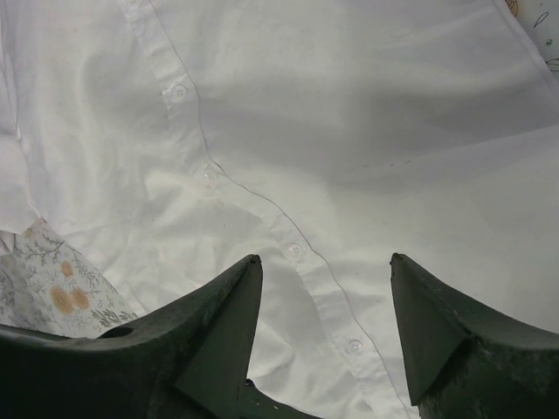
In the gripper's forward direction, the gap from the tips to the white fabric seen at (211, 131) measures 15 centimeters.
The horizontal offset in the image from the tool tip to the white fabric is 9 centimeters to the left.
